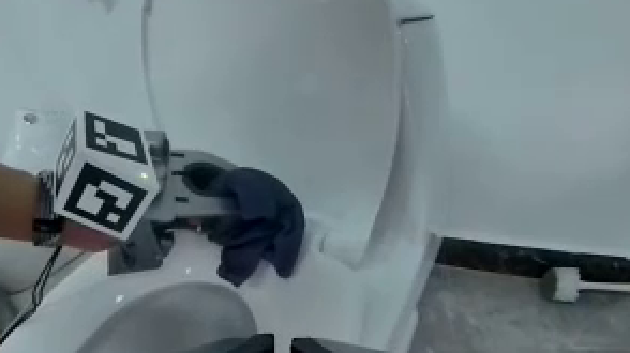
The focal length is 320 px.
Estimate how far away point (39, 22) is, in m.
1.06
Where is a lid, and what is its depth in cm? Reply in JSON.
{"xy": [268, 22], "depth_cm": 31.5}
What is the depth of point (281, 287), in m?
0.29
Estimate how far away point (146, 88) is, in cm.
44.6
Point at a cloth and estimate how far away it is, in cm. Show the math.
Location: (268, 223)
Opposite edges: (255, 170), (255, 270)
Span in pixels = 270 − 170 = 100 px
Actual span ≈ 10.1 cm
Distance = focal length × actual span / span in pixels = 320 × 10.1 / 100 = 32.3 cm
